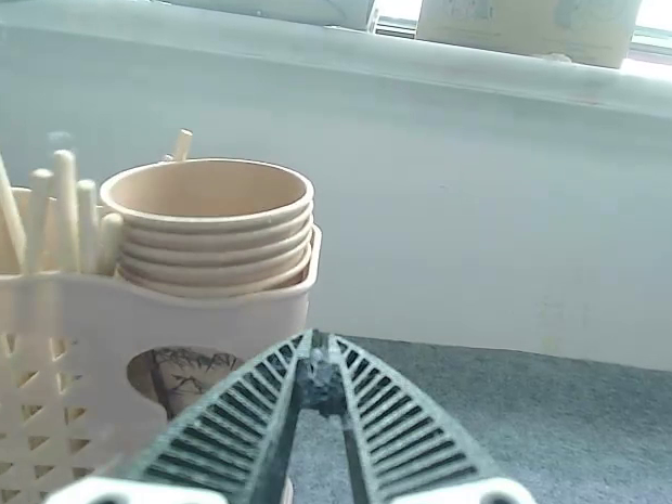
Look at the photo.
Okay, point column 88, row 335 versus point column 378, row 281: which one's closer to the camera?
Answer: point column 88, row 335
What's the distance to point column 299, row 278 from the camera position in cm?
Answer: 19.4
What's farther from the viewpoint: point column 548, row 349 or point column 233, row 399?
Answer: point column 548, row 349
